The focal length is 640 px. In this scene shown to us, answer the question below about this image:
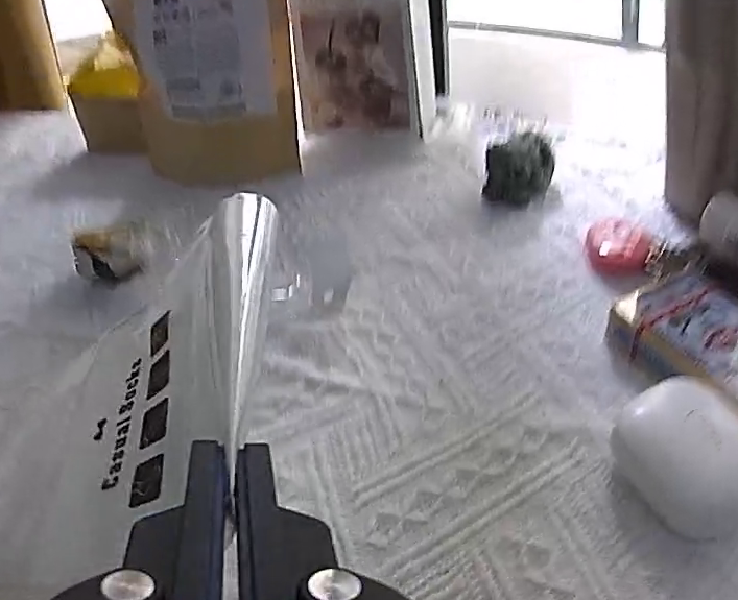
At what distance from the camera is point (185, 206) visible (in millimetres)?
420

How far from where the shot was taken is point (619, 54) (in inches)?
72.63

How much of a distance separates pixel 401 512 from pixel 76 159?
45.0 cm

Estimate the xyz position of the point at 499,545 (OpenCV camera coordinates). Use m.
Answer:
(0.045, 0.078, 0.195)

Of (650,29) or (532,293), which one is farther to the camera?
(650,29)

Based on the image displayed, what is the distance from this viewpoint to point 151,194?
0.438m

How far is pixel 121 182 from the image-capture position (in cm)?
46.2

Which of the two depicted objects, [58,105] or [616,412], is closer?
[616,412]

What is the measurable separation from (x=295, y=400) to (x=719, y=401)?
0.169 metres

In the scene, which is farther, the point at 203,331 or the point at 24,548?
the point at 24,548

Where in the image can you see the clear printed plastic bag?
(205, 322)

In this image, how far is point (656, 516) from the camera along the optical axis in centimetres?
19.8

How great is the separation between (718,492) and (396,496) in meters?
0.113

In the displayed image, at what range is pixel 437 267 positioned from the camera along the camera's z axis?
0.337 metres

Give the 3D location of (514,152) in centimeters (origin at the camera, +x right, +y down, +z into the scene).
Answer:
(9.2, -8.9, 38.1)

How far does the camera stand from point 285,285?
329mm

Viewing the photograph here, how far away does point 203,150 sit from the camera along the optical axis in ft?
1.418

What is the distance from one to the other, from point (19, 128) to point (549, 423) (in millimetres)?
631
